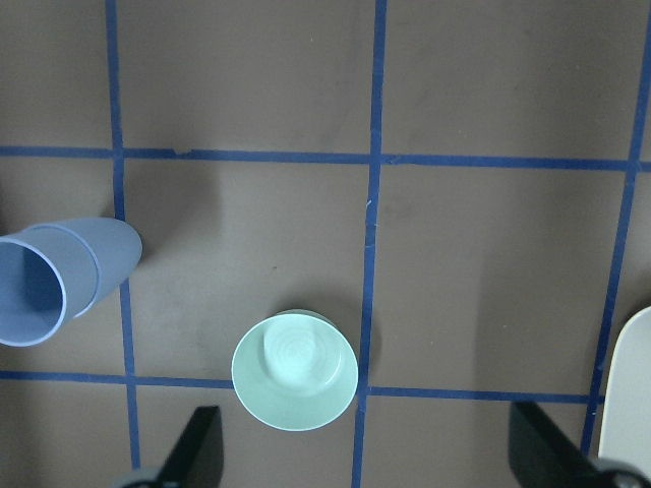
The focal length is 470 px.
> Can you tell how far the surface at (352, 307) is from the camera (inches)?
Around 19in.
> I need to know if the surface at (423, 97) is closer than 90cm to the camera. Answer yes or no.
Yes.
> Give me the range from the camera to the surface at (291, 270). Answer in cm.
Around 46cm.
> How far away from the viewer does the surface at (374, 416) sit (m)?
Around 0.50m.
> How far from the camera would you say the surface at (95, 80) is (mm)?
Around 435mm.
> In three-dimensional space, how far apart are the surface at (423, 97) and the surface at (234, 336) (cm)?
Around 30cm.
